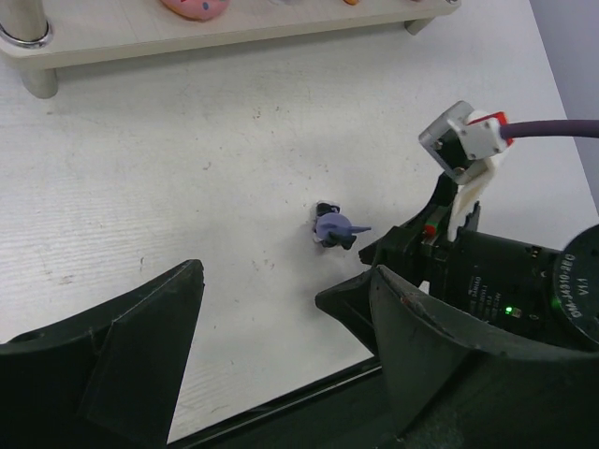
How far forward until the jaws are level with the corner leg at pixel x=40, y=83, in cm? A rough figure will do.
The corner leg at pixel x=40, y=83 is 16 cm ahead.
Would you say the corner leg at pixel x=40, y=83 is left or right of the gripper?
Going by the photo, left.
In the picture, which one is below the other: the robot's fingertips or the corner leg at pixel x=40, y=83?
The robot's fingertips appear below the corner leg at pixel x=40, y=83 in the picture.
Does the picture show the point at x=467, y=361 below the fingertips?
Yes.
